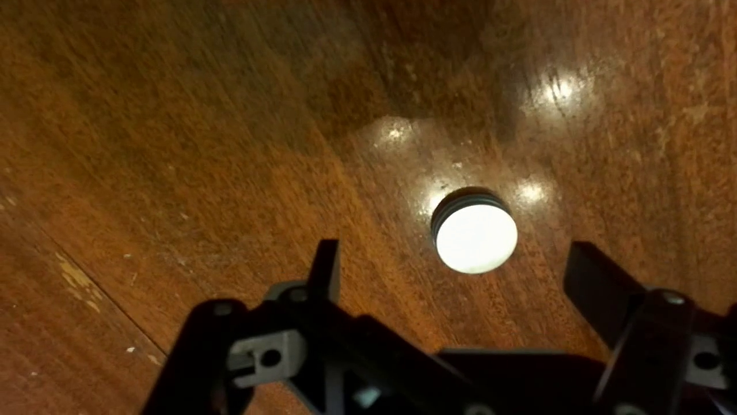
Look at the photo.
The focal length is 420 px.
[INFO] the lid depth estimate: 9 inches
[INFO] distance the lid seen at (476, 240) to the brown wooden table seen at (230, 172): 5 inches
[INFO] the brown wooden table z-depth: 8 inches
